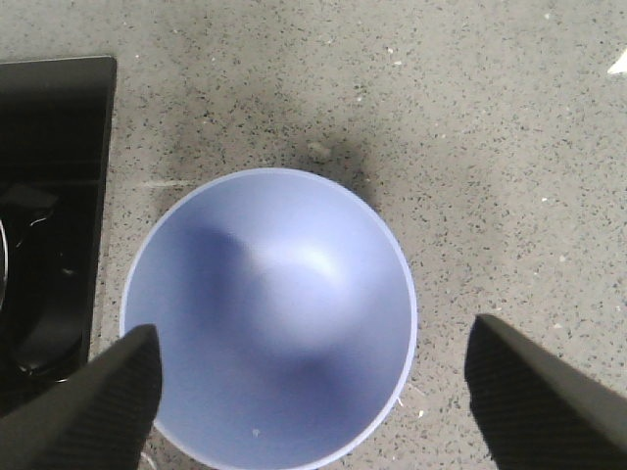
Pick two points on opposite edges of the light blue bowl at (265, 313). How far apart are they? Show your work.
Actual size ≈ 14.9 cm
Edges: (120, 318), (416, 318)
Size in the image = 416 - 120 = 296 px
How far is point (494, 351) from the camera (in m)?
0.103
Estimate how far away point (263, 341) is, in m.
0.298
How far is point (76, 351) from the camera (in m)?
0.316
